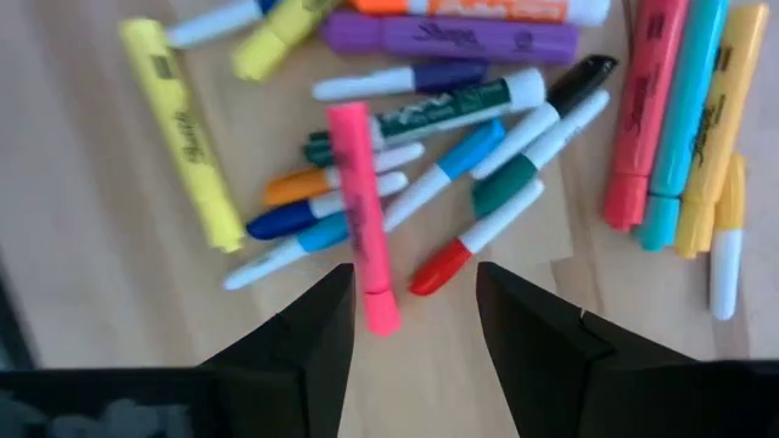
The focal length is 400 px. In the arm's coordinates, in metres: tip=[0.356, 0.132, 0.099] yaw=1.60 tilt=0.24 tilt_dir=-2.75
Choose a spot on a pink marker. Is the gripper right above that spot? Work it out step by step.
Pink marker: at (363, 219)
Where the gripper would land: (424, 224)
Error right in the image ≈ -0.029 m
Error up in the image ≈ 0.006 m
Image right, in the arm's axes = (cos(yaw), sin(yaw)) = (cos(1.60), sin(1.60)) = (-0.029, 1.000)
Image up, in the arm's axes = (-sin(yaw), cos(yaw)) = (-1.000, -0.029)
Move = error right * image right + error up * image up = -0.029 * (-0.029, 1.000) + 0.006 * (-1.000, -0.029) = (-0.005, -0.029) m
Target = tip + move = (0.356, 0.132) + (-0.005, -0.029) = (0.351, 0.103) m
Length of the move = sqrt((-0.005)^2 + (-0.029)^2) = 0.029 m
Lined up (within 0.02 m)? 0.029 >= 0.02, so no
